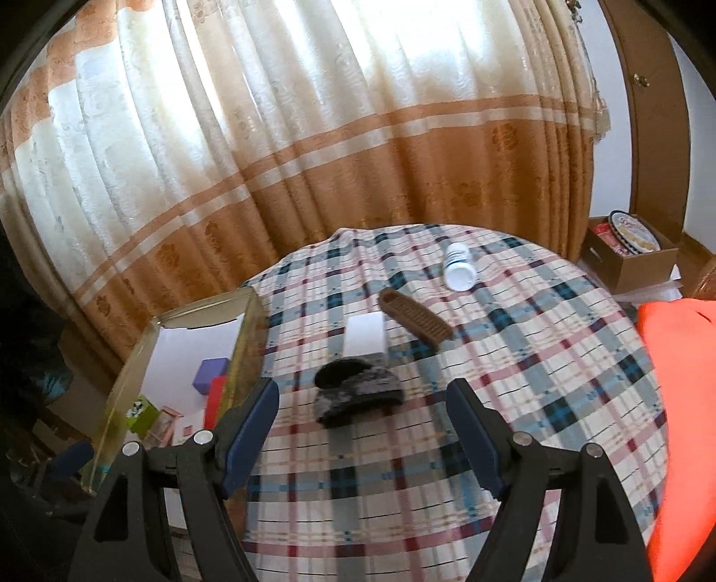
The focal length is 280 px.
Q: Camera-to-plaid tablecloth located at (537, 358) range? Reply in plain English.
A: I'd estimate 18.8 cm.
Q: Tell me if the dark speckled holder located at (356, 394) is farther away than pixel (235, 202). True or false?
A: false
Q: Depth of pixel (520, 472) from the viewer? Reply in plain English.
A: The depth is 5.5 cm.
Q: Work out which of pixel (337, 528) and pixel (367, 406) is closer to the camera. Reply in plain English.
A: Pixel (337, 528) is the nearer one.
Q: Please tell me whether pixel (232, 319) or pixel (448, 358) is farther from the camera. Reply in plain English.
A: That would be pixel (232, 319).
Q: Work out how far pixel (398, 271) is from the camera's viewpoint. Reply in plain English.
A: Depth: 33.2 cm.
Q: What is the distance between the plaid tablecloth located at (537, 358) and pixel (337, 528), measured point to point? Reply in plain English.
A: I'd say 19.7 cm.
